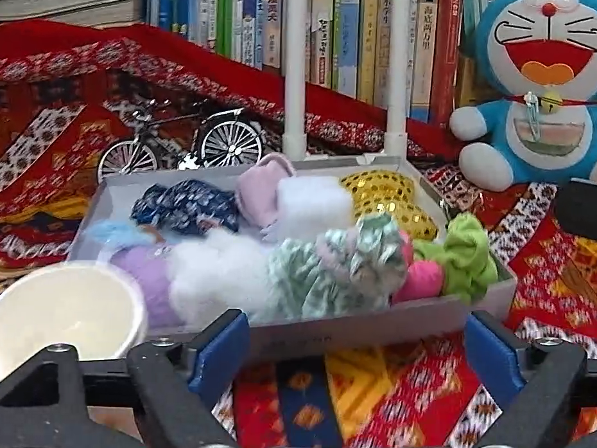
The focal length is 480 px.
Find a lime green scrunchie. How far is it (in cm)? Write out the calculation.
Location: (463, 250)
Edge pixels: (445, 237), (481, 298)
Size in the image = √((481 − 445)² + (298 − 237)²) = 71 px
Real size ≈ 4.8 cm
Depth = focal length × real size / size in the image = 480 × 4.8 / 71 = 32.5 cm
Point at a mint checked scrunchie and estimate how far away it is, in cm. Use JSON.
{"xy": [347, 263], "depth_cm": 28.6}
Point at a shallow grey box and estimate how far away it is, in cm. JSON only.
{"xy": [363, 326], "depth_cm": 28.1}
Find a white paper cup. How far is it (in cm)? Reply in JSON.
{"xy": [58, 321], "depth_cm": 17.9}
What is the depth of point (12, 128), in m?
0.418
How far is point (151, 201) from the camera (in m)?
0.392
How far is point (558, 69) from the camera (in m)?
0.459
